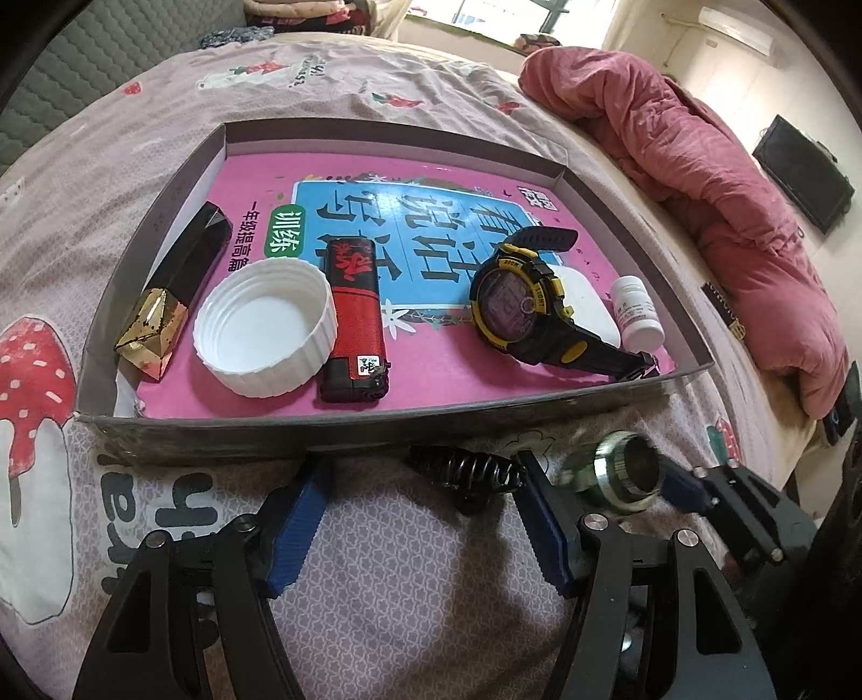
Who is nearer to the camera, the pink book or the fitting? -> fitting
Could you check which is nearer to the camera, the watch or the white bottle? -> watch
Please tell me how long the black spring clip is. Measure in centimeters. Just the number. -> 3.5
